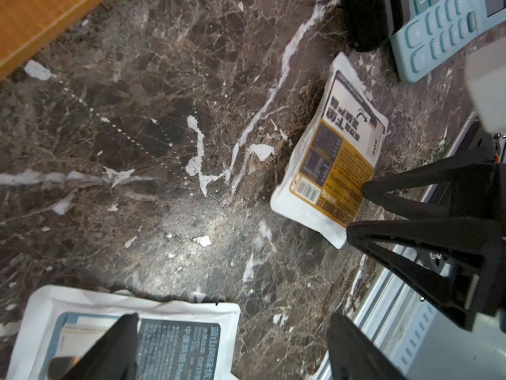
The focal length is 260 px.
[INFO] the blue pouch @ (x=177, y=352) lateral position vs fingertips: Left 3.6 centimetres
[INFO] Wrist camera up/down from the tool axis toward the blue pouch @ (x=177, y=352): Down
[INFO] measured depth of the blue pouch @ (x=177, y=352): 16.6 centimetres
